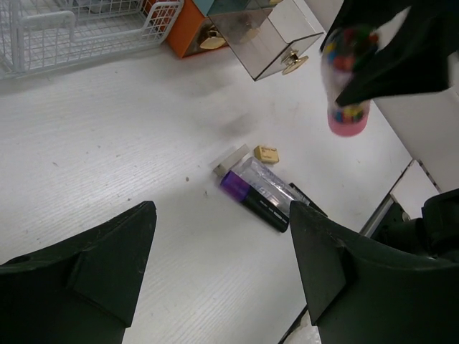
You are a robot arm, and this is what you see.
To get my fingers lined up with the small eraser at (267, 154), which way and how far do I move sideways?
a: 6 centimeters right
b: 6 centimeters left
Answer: a
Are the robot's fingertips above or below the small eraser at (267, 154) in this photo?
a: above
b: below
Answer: b
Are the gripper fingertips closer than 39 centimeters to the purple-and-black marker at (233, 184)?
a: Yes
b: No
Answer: a
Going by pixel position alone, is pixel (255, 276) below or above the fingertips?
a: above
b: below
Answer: b
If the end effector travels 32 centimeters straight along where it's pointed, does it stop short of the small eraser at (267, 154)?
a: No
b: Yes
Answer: a
